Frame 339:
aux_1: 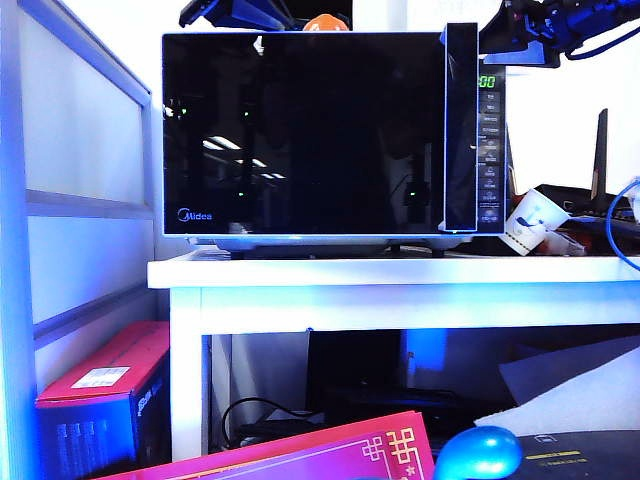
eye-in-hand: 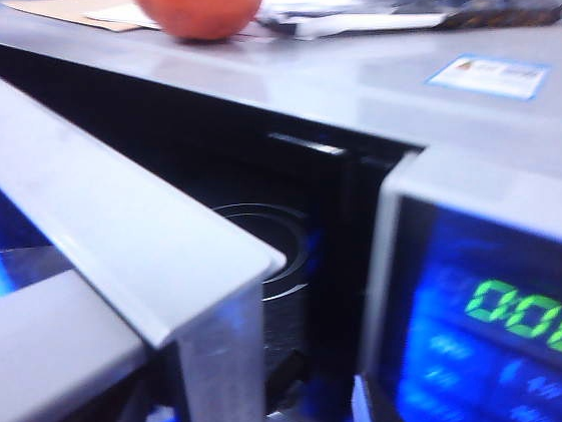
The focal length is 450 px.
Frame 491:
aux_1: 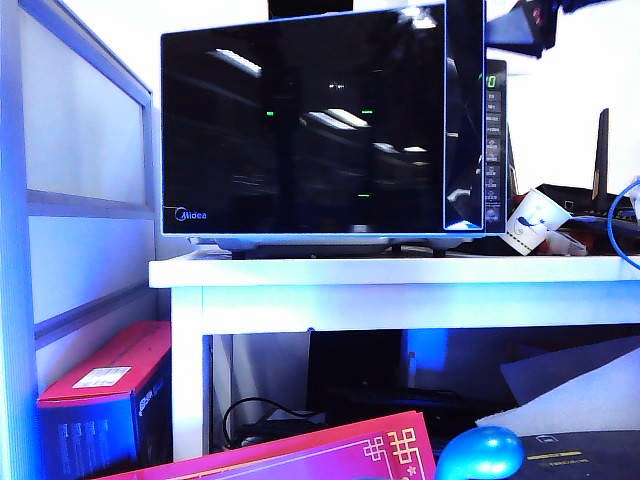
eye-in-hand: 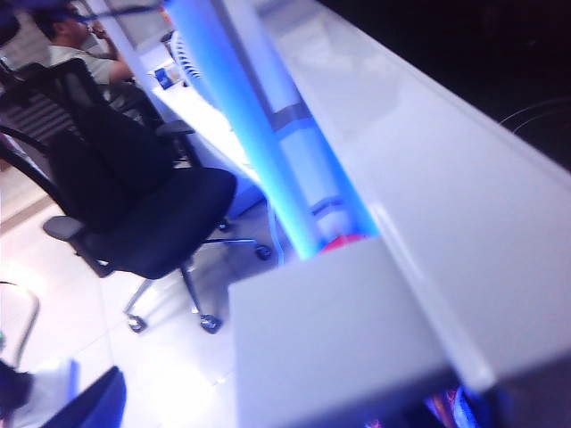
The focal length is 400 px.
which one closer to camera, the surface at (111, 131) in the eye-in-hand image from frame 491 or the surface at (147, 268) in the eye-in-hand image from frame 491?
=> the surface at (147, 268) in the eye-in-hand image from frame 491
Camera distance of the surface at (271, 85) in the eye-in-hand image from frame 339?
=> 21.3 cm
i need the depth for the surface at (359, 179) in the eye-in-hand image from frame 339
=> 17.5 cm
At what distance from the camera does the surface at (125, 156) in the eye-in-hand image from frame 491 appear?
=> 108.6 cm
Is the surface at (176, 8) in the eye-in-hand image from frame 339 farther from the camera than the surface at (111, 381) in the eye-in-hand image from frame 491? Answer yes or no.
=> yes
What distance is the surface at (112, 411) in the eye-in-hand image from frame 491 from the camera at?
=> 9.0 cm
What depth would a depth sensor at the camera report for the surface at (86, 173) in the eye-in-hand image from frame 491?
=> 100.8 cm
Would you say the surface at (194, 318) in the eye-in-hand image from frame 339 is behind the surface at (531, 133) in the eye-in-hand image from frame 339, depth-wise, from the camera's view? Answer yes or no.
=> no
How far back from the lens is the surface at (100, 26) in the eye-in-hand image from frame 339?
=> 30.5 cm
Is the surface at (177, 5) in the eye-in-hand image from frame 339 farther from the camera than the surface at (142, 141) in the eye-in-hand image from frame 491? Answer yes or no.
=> no
